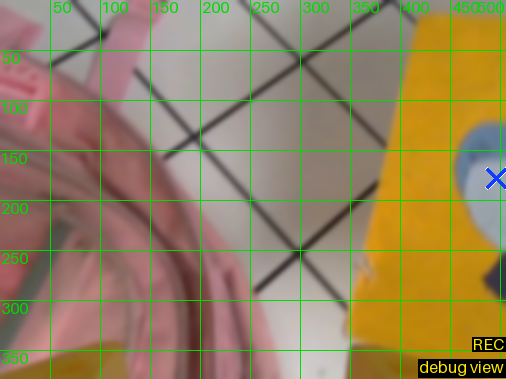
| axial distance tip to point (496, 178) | 0.110 metres. |
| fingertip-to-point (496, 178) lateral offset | 0.109 metres to the right. |
